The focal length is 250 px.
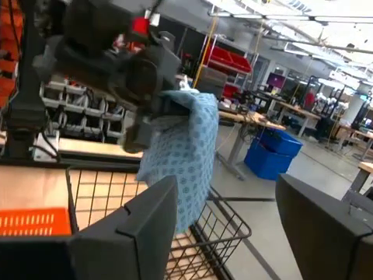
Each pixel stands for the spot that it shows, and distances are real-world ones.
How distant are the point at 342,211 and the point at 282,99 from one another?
17.532ft

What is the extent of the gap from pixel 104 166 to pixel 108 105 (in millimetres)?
1703

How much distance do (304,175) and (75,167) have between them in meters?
3.60

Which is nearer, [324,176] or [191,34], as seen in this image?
[324,176]

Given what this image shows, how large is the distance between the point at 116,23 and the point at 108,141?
2.20 meters

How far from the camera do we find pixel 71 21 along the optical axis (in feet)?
0.87

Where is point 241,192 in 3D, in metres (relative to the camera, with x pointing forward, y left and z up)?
(2.653, -0.592, -0.564)

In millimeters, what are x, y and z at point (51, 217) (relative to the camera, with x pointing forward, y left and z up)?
(436, 229, -132)

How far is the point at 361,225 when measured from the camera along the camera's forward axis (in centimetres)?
5.9

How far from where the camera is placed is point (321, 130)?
530.1cm

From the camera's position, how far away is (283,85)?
516.4 centimetres

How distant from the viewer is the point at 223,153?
3538 mm

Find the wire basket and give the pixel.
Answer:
(208, 225)

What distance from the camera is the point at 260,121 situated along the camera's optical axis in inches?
108.35

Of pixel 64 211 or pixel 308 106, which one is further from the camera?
pixel 308 106

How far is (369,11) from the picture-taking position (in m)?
3.50

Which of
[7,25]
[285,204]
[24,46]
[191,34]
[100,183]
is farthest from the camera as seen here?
[191,34]

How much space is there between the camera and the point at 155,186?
9.1 centimetres
